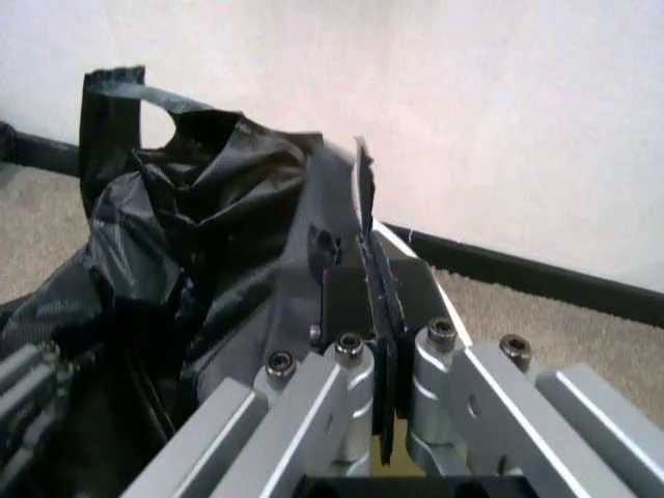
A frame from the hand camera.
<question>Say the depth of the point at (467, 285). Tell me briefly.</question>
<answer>The camera sees the point at (467, 285) at a depth of 55.5 centimetres.</answer>
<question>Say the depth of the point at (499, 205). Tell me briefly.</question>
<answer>The camera sees the point at (499, 205) at a depth of 48.0 centimetres.</answer>
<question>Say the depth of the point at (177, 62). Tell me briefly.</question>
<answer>The camera sees the point at (177, 62) at a depth of 45.0 centimetres.</answer>
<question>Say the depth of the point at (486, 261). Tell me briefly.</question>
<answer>The camera sees the point at (486, 261) at a depth of 54.1 centimetres.</answer>
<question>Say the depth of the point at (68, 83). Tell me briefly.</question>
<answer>The camera sees the point at (68, 83) at a depth of 50.3 centimetres.</answer>
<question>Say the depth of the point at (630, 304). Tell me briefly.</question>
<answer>The camera sees the point at (630, 304) at a depth of 53.0 centimetres.</answer>
